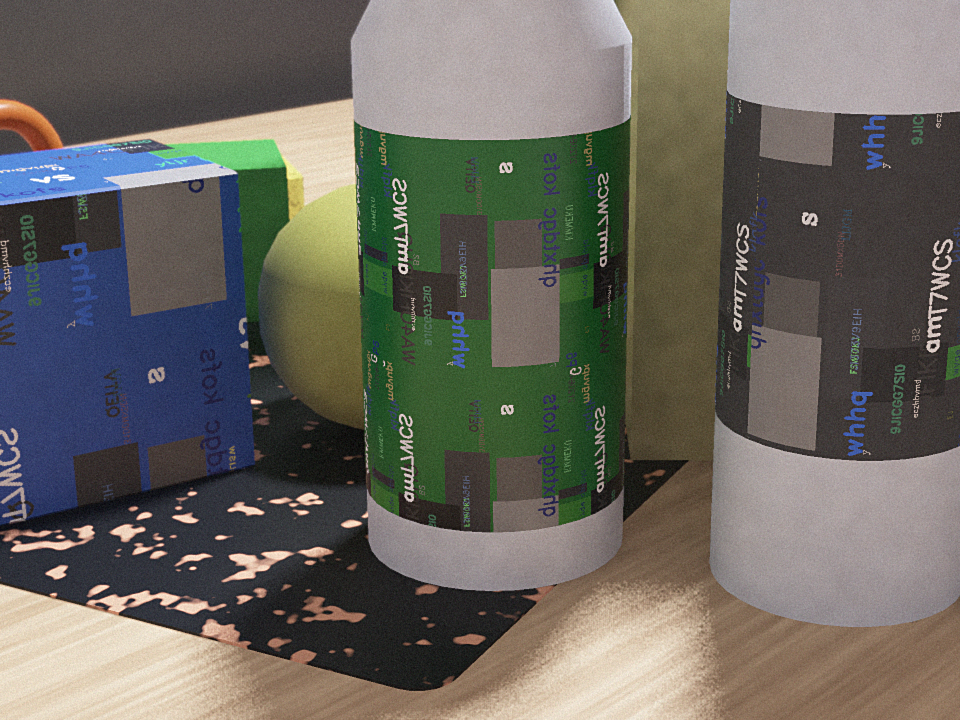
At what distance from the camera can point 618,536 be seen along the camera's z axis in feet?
1.306

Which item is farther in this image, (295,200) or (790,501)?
(295,200)

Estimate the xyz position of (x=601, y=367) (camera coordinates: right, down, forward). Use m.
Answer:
(0.028, 0.002, 0.374)

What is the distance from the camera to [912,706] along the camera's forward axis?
329 mm

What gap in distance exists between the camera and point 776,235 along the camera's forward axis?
343 millimetres

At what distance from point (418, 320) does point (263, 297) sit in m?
0.110

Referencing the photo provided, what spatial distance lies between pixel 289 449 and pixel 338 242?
64 millimetres

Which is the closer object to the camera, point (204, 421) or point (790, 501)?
point (790, 501)

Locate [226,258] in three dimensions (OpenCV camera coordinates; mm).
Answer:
(-68, -27, 432)

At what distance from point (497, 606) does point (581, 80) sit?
0.121 m

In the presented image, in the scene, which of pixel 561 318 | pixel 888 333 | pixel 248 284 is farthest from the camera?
pixel 248 284

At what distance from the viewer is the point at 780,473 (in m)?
0.357

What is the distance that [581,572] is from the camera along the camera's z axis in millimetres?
385

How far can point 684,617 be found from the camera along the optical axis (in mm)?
367

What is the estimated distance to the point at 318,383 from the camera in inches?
17.79

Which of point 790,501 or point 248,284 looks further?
point 248,284

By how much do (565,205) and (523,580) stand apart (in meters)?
0.089

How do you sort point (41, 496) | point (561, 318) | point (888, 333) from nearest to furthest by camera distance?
point (888, 333)
point (561, 318)
point (41, 496)

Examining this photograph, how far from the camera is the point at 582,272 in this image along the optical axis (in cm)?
36.2

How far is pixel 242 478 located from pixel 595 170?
14.8 centimetres

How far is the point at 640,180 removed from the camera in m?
0.431

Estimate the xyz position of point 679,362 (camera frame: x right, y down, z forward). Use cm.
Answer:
(5.5, 0.1, 44.6)

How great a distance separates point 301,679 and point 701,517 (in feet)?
0.413
